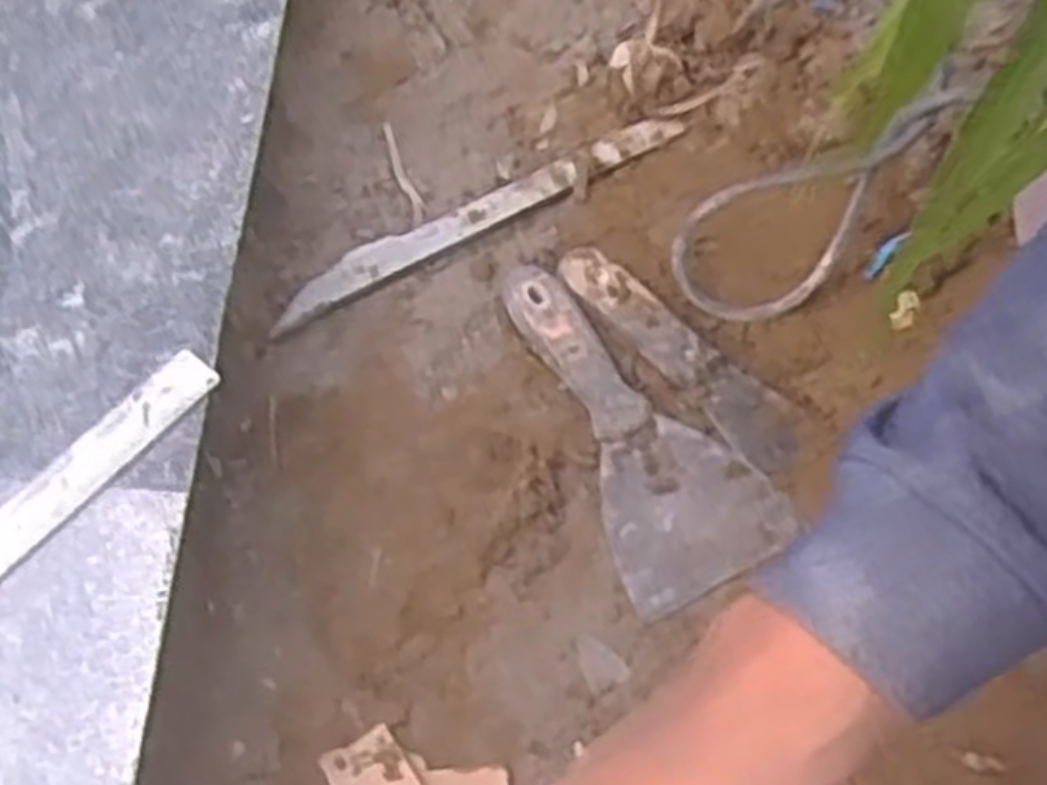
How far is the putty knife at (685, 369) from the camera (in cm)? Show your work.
Edge pixels: (559, 261), (797, 456)
Physical size across the view ~ 16.6 cm
Apparent size = sqrt((797 - 559)**2 + (456 - 261)**2) = 308 px
Focal length ~ 1190 px
Distance from the camera = focal length * physical size / apparent size = 1190 * 16.6 / 308 = 64.1 cm
